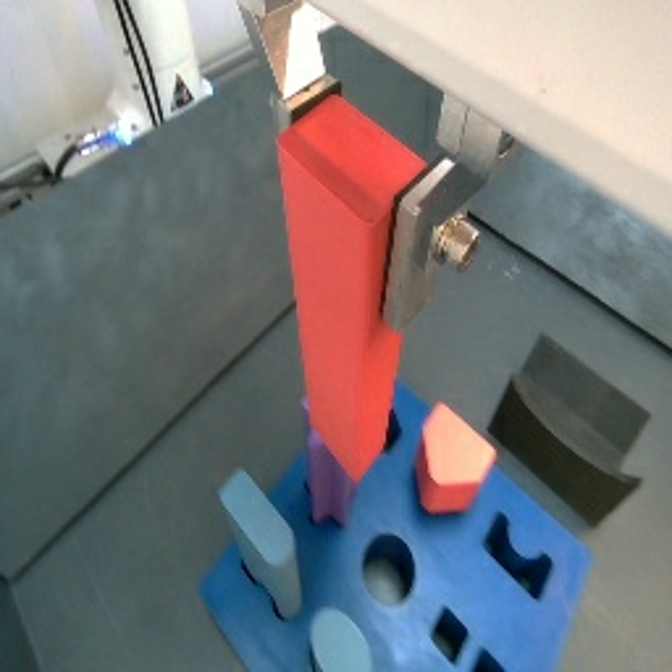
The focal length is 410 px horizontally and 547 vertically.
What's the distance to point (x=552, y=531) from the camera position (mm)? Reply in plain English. The estimated depth of point (x=552, y=531) from the camera is 344 mm.
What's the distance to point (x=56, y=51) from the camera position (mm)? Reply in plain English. The estimated depth of point (x=56, y=51) from the camera is 711 mm.
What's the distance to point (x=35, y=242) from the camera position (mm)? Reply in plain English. The estimated depth of point (x=35, y=242) from the camera is 372 mm.
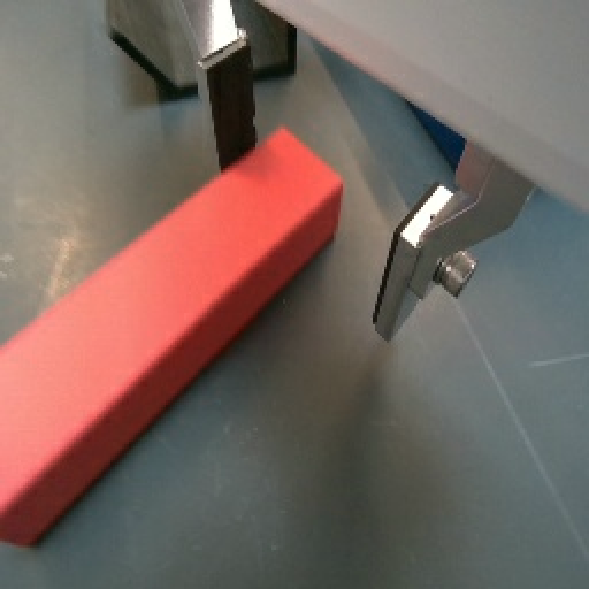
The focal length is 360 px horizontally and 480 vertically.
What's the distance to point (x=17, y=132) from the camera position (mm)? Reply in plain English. The estimated depth of point (x=17, y=132) from the camera is 208 mm.
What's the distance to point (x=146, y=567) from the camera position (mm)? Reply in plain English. The estimated depth of point (x=146, y=567) from the camera is 114 mm.
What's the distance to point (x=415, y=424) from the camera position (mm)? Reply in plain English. The estimated depth of point (x=415, y=424) from the camera is 135 mm.
